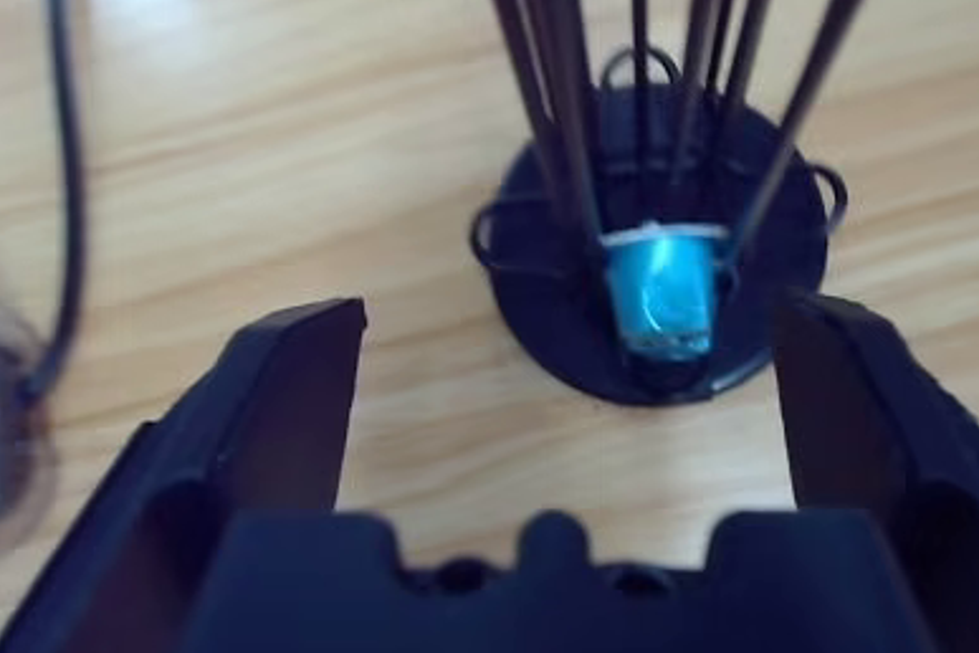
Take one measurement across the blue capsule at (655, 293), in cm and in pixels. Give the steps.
True span ≈ 2.5 cm
Edges: (608, 293), (714, 293)
Span in the image = 714 - 608 = 106 px
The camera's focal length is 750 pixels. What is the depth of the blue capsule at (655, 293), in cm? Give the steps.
Depth = focal length · true span / span in the image = 750 · 2.5 / 106 = 17.7 cm
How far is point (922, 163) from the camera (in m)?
0.249
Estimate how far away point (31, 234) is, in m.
0.278
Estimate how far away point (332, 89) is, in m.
0.276
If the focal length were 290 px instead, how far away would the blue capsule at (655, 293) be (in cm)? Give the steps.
Depth = focal length · true span / span in the image = 290 · 2.5 / 106 = 6.8 cm
